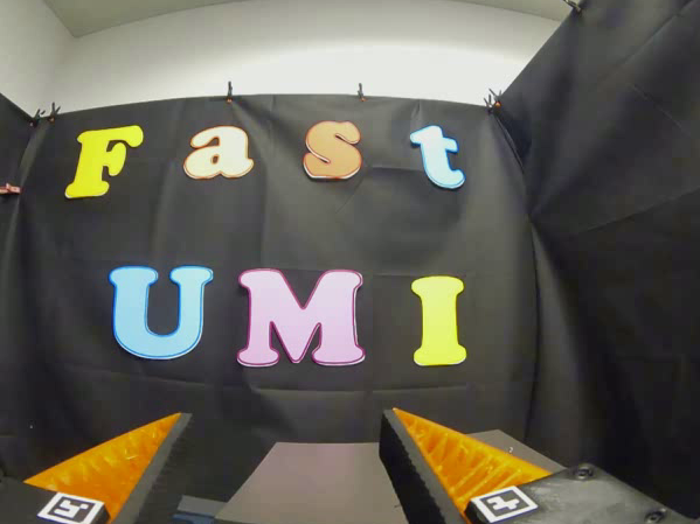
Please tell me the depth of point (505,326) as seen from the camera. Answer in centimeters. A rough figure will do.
106 cm.
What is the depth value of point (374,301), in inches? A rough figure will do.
43 in.
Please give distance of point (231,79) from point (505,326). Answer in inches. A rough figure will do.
60 in.
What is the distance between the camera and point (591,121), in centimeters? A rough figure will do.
81 cm.
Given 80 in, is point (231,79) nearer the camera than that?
Yep.
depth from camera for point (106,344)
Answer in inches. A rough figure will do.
37 in.
